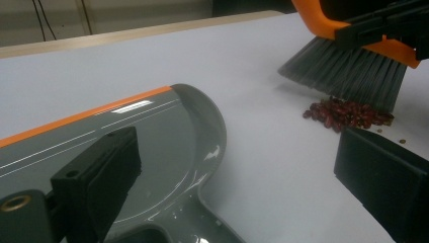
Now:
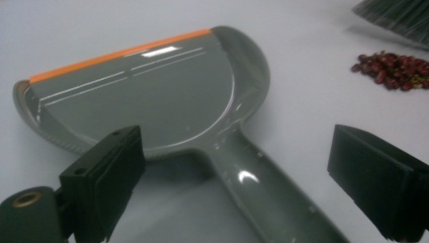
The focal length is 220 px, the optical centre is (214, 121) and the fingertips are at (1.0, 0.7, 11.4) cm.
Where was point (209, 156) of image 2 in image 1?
[164, 231]
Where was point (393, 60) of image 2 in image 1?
[336, 105]
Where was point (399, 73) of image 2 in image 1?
[343, 117]
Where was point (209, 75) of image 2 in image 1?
[172, 132]
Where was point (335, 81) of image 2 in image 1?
[290, 129]
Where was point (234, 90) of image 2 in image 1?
[195, 149]
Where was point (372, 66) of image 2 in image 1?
[320, 112]
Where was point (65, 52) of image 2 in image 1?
[23, 116]
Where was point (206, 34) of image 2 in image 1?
[168, 91]
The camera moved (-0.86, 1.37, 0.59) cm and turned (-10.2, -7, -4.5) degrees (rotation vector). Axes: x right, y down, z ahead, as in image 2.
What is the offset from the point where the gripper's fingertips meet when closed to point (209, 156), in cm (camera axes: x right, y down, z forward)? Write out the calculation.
Same point in image 1: (164, 231)
Lens distortion: too large to triangulate
Depth by eye ~ 13.8 cm
Right of the camera = (x - centre x) * depth / focal length = (209 - 214) * 13.8 / 220 = -0.3 cm
Down from the camera = (y - centre y) * depth / focal length = (156 - 121) * 13.8 / 220 = 2.2 cm
Offset = (right, down, depth) - fingertips = (-0.3, 2.2, 13.8) - (1.0, 0.7, 11.4) = (-1.3, 1.5, 2.4) cm
Would the fingertips close on that exact spot? no
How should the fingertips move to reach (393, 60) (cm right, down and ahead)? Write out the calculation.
Same point in image 1: (336, 105)
Lens distortion: small
Corrected for the turn = (336, 105) rotated by (10.2, 7, 4.5) degrees = (381, 74)
Disparity in y = 74 - 60 = 14 px
Pixels from centre = 74 - 121 = -47 px
Depth = (focal length * move down - pixels from centre * move ahead) / disparity = (220 * 1.37 - (-47) * 0.59) / 14 = (301.4 - (-27.73)) / 14 = 329.13 / 14 = 23.5 cm
Right of the camera = (x - centre x) * depth / focal length = (393 - 214) * 23.5 / 220 = 19.1 cm
Down from the camera = (y - centre y) * depth / focal length = (60 - 121) * 23.5 / 220 = -6.5 cm
Offset = (right, down, depth) - fingertips = (19.1, -6.5, 23.5) - (1.0, 0.7, 11.4) = (18.1, -7.2, 12.1) cm
Would the fingertips close on that exact spot? no
